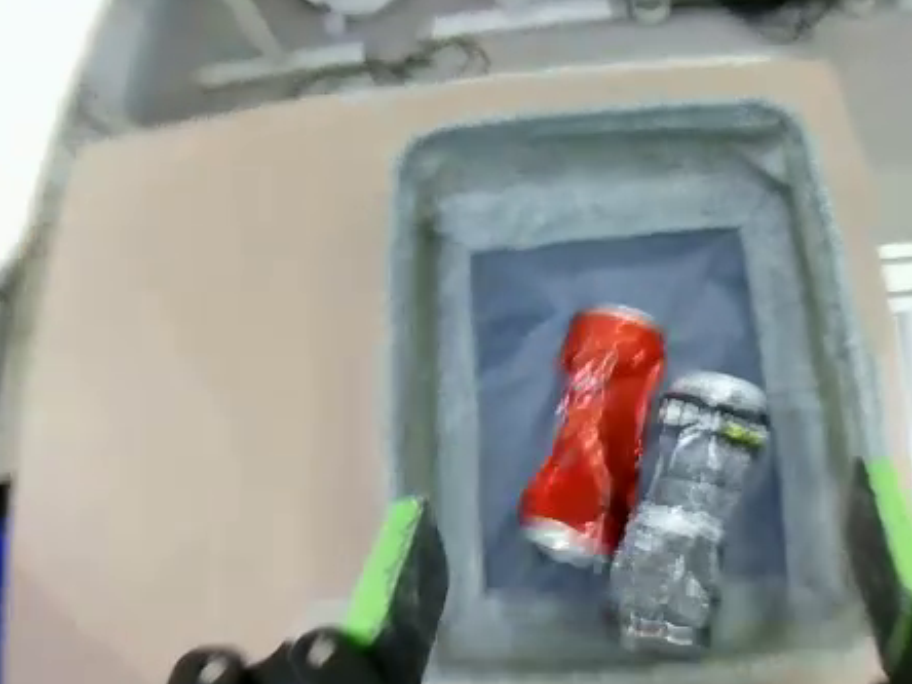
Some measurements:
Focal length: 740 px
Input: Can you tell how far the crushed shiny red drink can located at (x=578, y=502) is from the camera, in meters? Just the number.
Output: 0.349
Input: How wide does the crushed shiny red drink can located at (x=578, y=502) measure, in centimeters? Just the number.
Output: 4.4
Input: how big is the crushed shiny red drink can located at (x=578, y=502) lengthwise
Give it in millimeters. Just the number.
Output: 131
